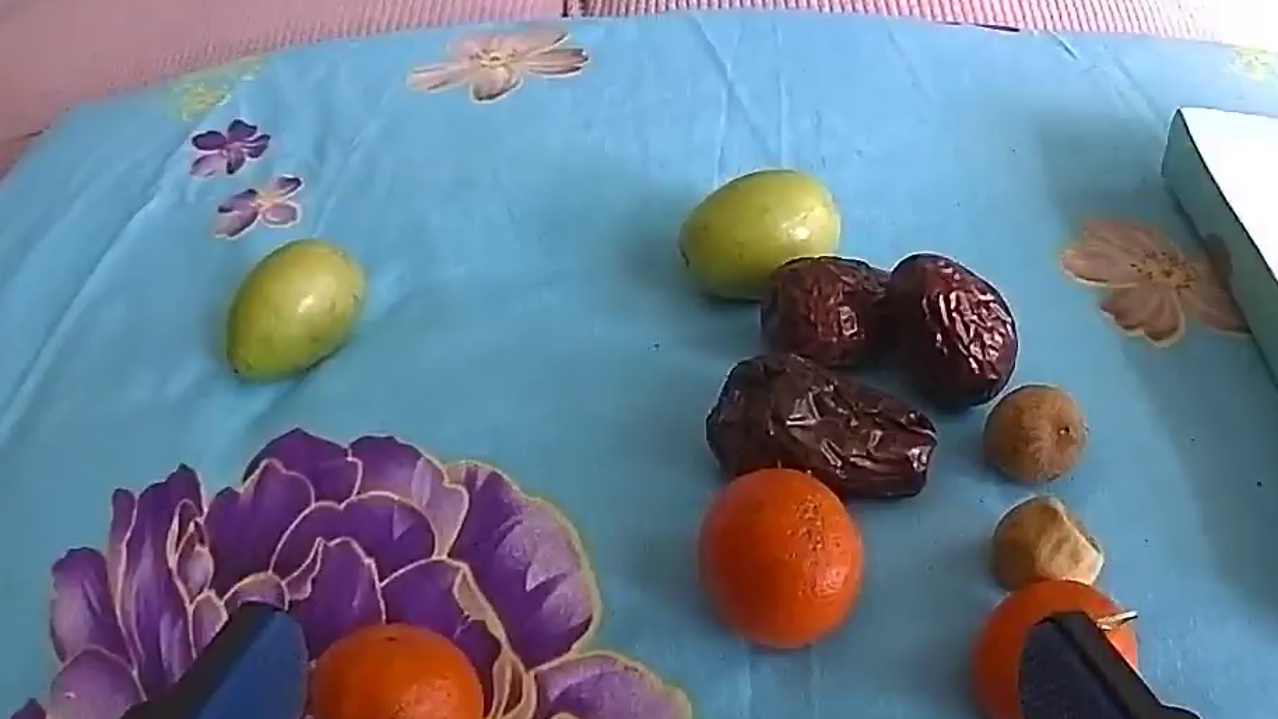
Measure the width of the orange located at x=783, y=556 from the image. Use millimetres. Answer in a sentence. My estimate is 34 mm.
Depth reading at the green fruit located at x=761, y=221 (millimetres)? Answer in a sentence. The camera is 255 mm from the green fruit located at x=761, y=221.
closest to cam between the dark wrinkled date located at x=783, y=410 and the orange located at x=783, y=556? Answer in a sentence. The orange sits closer.
